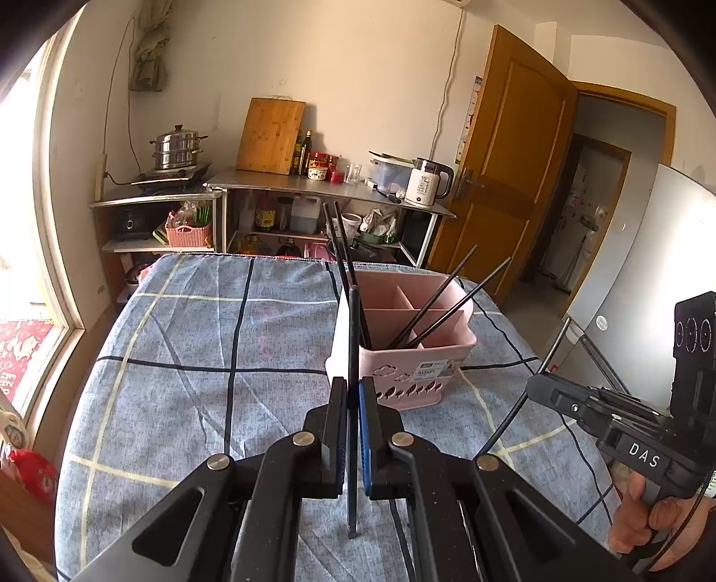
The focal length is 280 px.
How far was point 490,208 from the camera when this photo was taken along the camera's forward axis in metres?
1.401

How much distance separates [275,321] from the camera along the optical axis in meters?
0.408

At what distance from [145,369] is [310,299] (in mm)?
296

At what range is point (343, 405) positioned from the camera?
9.9 centimetres

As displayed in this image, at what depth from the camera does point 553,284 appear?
3.035m

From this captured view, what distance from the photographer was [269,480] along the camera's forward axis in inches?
2.37

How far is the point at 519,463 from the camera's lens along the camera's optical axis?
0.906 feet

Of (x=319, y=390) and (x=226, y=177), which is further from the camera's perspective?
(x=226, y=177)

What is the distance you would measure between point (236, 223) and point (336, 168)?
65.1cm

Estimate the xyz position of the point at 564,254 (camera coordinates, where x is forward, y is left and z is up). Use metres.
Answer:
(2.879, -2.850, 0.807)

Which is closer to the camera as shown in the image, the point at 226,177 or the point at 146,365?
the point at 146,365

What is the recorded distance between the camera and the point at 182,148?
93.0 centimetres

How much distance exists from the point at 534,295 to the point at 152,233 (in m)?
3.438

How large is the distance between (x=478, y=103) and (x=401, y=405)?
4.983ft

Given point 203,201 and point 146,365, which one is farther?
point 203,201

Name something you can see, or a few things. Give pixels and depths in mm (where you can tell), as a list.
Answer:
- pink divided basket [430, 358]: 280 mm
- black chopstick [354, 323]
- metal shelf [313, 188]: 1163 mm
- table [179, 340]: 329 mm
- wooden door [506, 166]: 1241 mm

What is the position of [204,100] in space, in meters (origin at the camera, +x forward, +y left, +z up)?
(1.014, 0.840, 1.186)

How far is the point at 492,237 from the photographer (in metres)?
1.535
